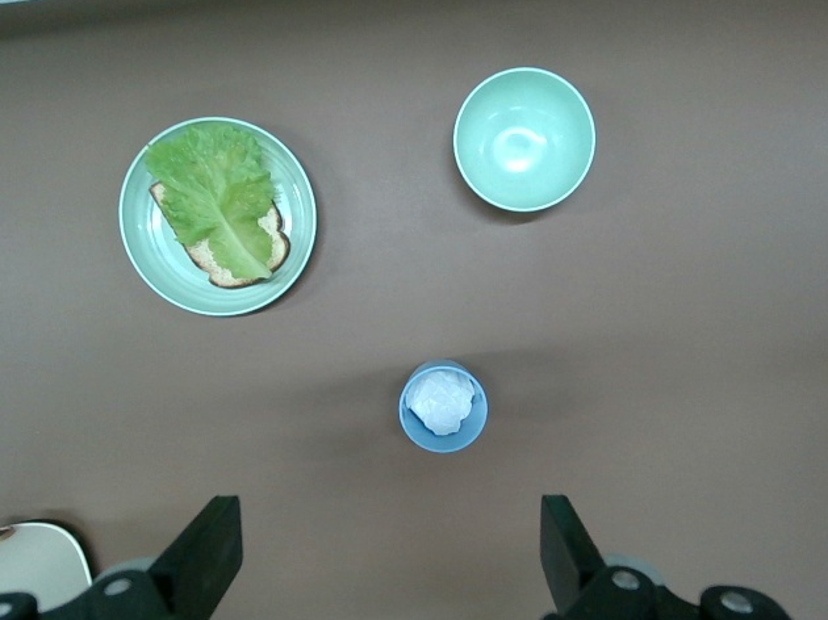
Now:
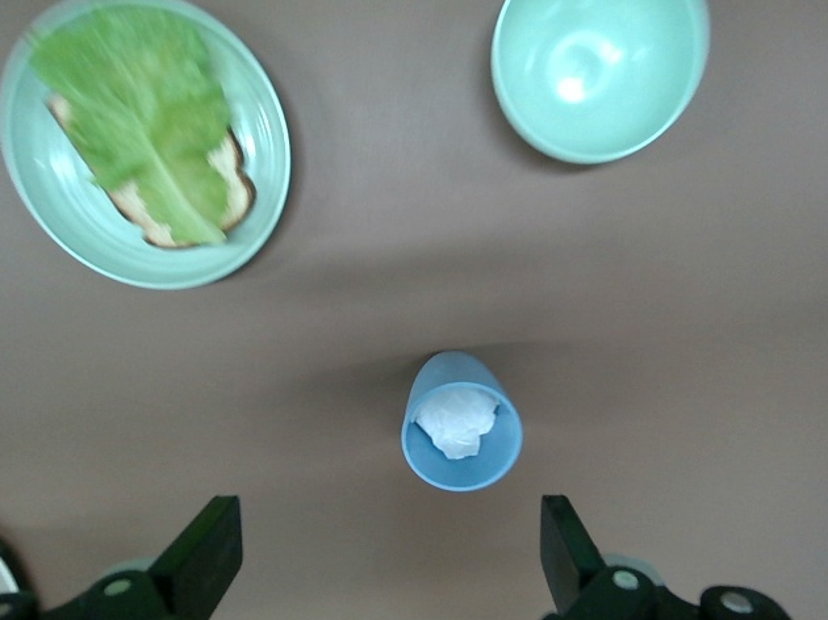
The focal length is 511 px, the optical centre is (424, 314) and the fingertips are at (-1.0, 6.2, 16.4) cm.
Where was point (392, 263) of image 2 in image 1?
[391, 293]
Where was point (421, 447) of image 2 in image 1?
[416, 428]
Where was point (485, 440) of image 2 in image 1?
[464, 423]
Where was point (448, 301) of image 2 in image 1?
[435, 320]
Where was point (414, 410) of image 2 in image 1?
[409, 399]
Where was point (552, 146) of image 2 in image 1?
[499, 202]
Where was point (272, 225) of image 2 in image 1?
[302, 267]
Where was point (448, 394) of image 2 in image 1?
[434, 387]
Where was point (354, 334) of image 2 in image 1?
[363, 348]
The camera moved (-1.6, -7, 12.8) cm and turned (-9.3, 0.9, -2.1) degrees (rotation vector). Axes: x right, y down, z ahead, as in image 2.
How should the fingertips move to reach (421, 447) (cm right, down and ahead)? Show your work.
In image 1: (416, 428)
Lens distortion: small
With the camera's turn undone = (416, 428) rotated by (9.3, -0.9, 2.1) degrees = (406, 343)
Parallax in y = 343 - 447 = -104 px
Pixels from centre = 343 - 314 = 29 px
Depth = (focal length * move down - pixels from centre * move ahead) / parallax = (511 * (-7) - 29 * 12.8) / (-104) = (-3577 - 371.2) / (-104) = -3948.2 / (-104) = 38.0 cm
Right of the camera = (x - centre x) * depth / focal length = (421 - 424) * 38.0 / 511 = -0.2 cm
Down from the camera = (y - centre y) * depth / focal length = (447 - 314) * 38.0 / 511 = 9.9 cm
From the fingertips = (right, down, depth) - fingertips = (-0.2, 9.9, 38.0) - (-1.0, 6.2, 16.4) = (0.8, 3.7, 21.6) cm
Between the fingers? no
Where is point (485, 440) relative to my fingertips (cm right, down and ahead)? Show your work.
In image 1: (464, 423)
Lens distortion: small
With the camera's turn undone = (464, 423) rotated by (9.3, -0.9, 2.1) degrees = (453, 340)
Parallax in y = 340 - 440 = -100 px
Pixels from centre = 340 - 314 = 26 px
Depth = (focal length * move down - pixels from centre * move ahead) / parallax = (511 * (-7) - 26 * 12.8) / (-100) = (-3577 - 332.8) / (-100) = -3909.8 / (-100) = 39.1 cm
Right of the camera = (x - centre x) * depth / focal length = (485 - 424) * 39.1 / 511 = 4.7 cm
Down from the camera = (y - centre y) * depth / focal length = (440 - 314) * 39.1 / 511 = 9.6 cm
From the fingertips = (right, down, depth) - fingertips = (4.7, 9.6, 39.1) - (-1.0, 6.2, 16.4) = (5.7, 3.4, 22.7) cm
Between the fingers? no
